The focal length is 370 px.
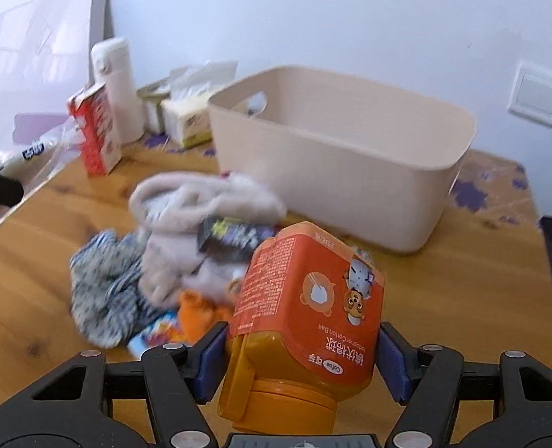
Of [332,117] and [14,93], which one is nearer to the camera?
[332,117]

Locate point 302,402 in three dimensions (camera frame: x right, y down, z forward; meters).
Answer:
(0.007, 0.051, 0.100)

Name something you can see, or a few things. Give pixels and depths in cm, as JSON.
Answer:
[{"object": "orange cotton-ball container", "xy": [307, 314], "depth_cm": 10.8}, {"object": "beige bin", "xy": [347, 162], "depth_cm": 33.9}]

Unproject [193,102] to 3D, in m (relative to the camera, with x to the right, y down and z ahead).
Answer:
(-0.129, -0.188, 0.555)

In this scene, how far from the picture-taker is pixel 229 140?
423mm

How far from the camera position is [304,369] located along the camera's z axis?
0.10 metres

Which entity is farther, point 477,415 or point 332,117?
point 332,117

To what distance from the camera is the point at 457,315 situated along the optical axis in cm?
32.5

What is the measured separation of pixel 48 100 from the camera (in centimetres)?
73.6

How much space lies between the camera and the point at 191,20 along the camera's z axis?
62.4cm

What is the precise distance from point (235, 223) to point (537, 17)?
538 mm

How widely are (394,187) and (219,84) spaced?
378 millimetres

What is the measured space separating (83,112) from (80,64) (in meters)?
0.31

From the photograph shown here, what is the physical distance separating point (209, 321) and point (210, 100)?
0.27 m

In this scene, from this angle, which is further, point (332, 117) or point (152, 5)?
point (152, 5)

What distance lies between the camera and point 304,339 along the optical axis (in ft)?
0.34

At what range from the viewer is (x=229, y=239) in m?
0.28

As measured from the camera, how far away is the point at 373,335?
11.9 cm
